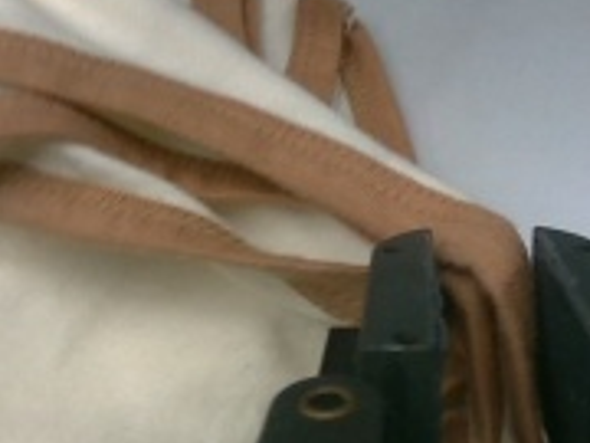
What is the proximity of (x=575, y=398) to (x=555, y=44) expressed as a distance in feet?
0.40

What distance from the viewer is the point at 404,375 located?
73 millimetres

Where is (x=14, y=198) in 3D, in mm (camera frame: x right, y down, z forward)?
(-43, -3, 122)

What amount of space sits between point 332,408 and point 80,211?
2.58 inches

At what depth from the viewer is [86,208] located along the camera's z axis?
121 mm

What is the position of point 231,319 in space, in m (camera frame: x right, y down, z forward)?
(-0.010, 0.017, 0.124)

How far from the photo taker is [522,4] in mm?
180

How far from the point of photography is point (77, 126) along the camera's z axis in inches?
4.92

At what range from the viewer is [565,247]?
9.9cm

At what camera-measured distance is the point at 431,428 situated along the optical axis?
2.87 inches

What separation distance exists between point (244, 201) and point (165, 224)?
1.5 centimetres

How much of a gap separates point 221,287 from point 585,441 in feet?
0.23

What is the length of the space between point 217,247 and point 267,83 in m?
0.03

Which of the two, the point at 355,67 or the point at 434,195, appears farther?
the point at 355,67

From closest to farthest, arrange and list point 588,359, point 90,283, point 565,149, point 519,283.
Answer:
point 588,359 < point 519,283 < point 90,283 < point 565,149

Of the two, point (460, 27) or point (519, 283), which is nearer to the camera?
point (519, 283)

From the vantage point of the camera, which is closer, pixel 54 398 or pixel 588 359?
pixel 588 359

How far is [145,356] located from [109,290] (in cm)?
1.4

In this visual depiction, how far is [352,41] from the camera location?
0.543 feet

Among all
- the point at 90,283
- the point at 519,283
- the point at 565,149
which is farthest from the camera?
the point at 565,149

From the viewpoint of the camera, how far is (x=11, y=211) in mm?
121

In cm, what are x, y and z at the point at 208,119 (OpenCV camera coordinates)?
(-1.4, -1.7, 12.3)

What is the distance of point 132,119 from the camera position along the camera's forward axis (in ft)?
0.41
